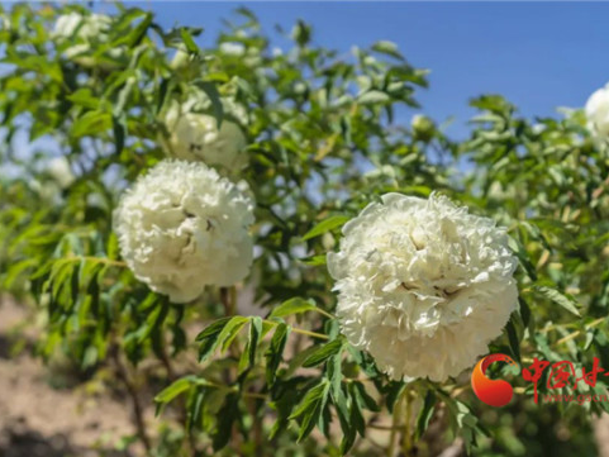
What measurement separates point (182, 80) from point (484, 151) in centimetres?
89

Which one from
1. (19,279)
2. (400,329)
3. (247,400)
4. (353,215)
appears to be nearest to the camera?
(400,329)

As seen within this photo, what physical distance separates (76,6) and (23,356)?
5273mm

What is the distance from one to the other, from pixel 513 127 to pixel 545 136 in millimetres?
136

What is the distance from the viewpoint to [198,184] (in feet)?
4.65

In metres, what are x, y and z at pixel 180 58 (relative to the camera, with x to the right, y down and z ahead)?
(-0.31, -0.42, 1.60)

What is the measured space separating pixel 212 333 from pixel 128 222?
41cm

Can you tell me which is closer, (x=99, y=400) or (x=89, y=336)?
(x=89, y=336)

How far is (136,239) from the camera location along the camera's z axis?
140cm

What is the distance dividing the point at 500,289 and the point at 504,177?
822 mm

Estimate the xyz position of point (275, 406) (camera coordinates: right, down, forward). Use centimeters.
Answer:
(-6, 38, 137)

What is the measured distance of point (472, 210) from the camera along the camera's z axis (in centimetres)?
135

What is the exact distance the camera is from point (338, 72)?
201cm

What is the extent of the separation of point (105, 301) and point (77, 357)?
0.43 m

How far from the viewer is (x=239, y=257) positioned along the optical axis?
1.45 meters

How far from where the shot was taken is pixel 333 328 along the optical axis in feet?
4.12

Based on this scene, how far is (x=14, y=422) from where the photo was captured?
4481mm

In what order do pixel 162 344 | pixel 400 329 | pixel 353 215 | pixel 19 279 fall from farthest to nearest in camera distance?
pixel 19 279 → pixel 162 344 → pixel 353 215 → pixel 400 329

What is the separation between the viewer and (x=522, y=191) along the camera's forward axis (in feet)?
6.90

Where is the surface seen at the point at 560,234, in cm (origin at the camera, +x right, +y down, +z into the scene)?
(53, 1, 134)

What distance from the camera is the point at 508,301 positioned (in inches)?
42.5

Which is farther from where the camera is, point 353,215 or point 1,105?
point 1,105
